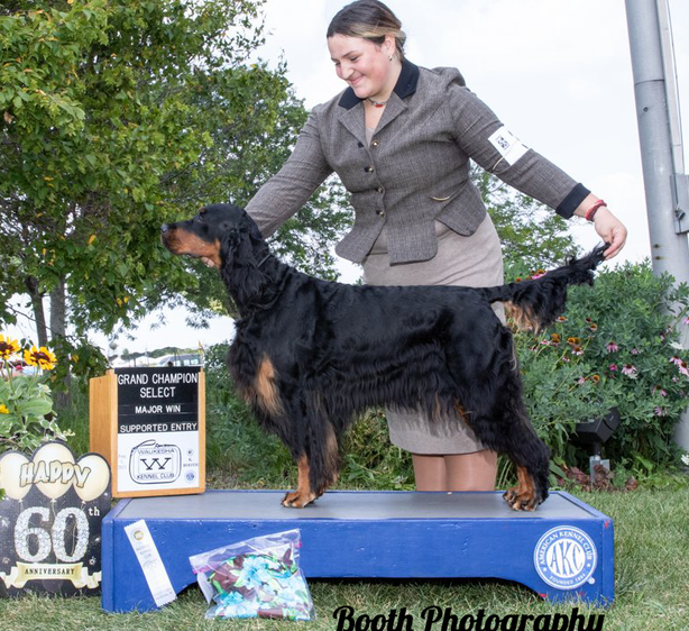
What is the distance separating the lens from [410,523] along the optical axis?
8.53 feet

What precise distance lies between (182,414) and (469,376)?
1.10 m

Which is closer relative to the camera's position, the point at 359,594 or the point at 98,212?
the point at 359,594

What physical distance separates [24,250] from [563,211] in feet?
15.8

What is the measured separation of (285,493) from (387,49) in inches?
65.4

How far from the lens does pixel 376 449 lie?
5.10 m

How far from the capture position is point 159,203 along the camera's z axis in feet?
20.0

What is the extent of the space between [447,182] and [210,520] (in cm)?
147

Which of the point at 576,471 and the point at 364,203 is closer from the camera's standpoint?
the point at 364,203

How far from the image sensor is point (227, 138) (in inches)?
463

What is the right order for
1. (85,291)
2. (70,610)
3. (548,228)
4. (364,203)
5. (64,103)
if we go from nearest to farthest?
(70,610)
(364,203)
(64,103)
(85,291)
(548,228)

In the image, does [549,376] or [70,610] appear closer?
[70,610]

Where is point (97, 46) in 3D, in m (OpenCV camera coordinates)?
(-2.08, -2.26, 6.89)

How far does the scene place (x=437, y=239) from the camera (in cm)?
308

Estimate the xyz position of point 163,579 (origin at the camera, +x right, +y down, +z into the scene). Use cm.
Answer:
(-58, 84, 262)

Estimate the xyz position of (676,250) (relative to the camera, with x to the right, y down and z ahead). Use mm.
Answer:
(2338, -455, 5800)

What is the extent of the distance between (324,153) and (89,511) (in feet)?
5.21

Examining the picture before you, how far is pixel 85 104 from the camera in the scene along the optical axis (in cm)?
642

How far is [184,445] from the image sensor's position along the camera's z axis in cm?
309

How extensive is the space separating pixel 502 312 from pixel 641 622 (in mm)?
1126

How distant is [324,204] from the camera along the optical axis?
15375mm

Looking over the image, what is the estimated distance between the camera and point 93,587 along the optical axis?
2.85 m

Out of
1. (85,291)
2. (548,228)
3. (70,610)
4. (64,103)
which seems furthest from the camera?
(548,228)
